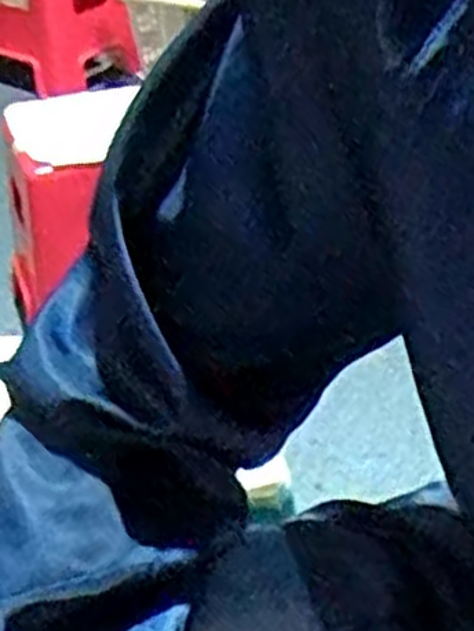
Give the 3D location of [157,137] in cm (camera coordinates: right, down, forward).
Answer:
(-2.8, -6.3, 34.5)

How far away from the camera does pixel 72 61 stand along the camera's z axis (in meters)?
2.12

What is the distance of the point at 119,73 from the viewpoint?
7.058 feet

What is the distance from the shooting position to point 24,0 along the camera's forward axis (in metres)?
2.05

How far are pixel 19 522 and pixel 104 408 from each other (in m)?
0.05

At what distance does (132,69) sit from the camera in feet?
7.11

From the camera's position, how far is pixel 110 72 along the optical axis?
2159 mm

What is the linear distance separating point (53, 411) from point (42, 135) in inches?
41.08

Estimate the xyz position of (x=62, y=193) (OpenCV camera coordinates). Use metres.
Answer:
(-0.234, -0.164, 1.308)

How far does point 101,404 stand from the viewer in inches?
14.53

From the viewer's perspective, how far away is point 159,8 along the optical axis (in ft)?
5.71

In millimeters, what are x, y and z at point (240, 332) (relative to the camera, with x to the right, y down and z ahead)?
(1, 6, 372)

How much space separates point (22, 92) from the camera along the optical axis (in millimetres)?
2392

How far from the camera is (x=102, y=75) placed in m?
2.14
